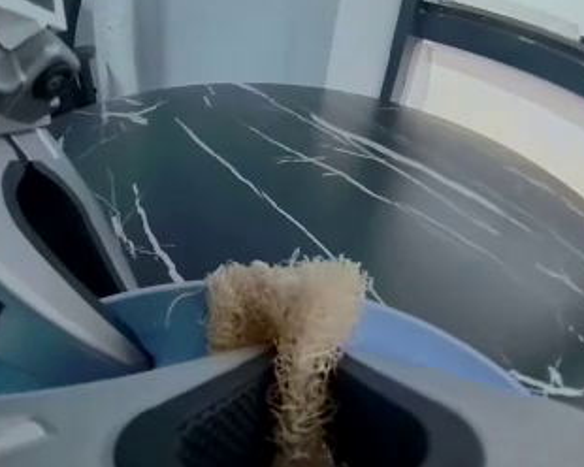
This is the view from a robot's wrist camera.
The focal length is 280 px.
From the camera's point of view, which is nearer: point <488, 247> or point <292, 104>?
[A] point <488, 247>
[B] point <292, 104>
A
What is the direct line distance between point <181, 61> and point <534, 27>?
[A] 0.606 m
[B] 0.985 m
B
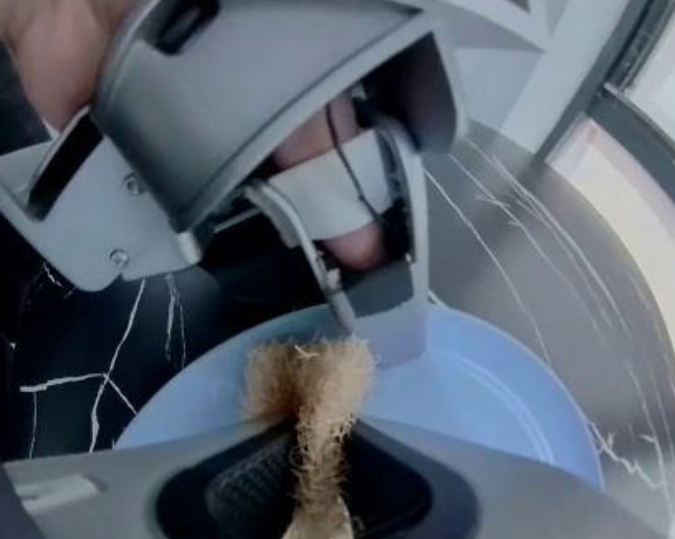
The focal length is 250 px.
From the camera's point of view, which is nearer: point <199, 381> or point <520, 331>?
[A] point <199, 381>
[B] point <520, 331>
A
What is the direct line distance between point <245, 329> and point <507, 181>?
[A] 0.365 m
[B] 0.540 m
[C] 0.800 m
A
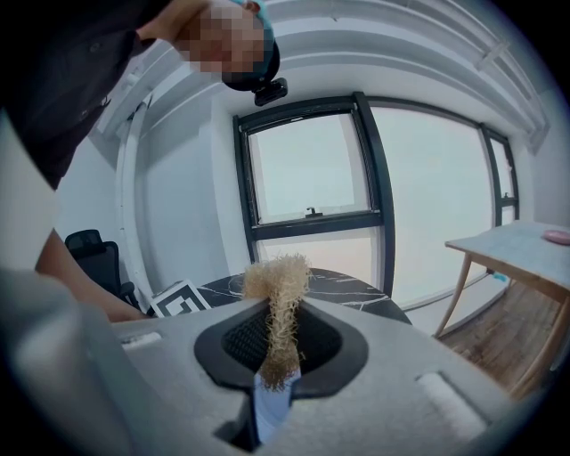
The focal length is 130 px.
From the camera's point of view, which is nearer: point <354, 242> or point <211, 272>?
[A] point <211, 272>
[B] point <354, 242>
A
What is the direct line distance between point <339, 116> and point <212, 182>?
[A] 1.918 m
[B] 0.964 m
B
